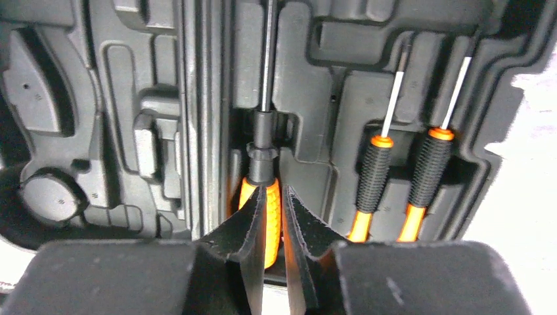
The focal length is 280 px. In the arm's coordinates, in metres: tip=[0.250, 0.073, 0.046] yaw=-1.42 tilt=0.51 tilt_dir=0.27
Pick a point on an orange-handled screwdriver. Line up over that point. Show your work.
Orange-handled screwdriver: pixel (265, 141)
Spot straight below the gripper: (277, 173)
Gap right in the image ≈ -0.007 m
Gap up in the image ≈ 0.022 m
Image right, in the arm's axes = (cos(yaw), sin(yaw)) = (cos(-1.42), sin(-1.42)) = (0.150, -0.989)
Image up, in the arm's axes = (-sin(yaw), cos(yaw)) = (0.989, 0.150)
Move = gap right × image right + gap up × image up = -0.007 × (0.150, -0.989) + 0.022 × (0.989, 0.150) = (0.021, 0.010) m
Goal = tip + move = (0.250, 0.073) + (0.021, 0.010) = (0.271, 0.083) m
Distance to move = √(0.021² + 0.010²) = 0.023 m
Already lined up (within 0.02 m)? 0.023 ≥ 0.02, so no
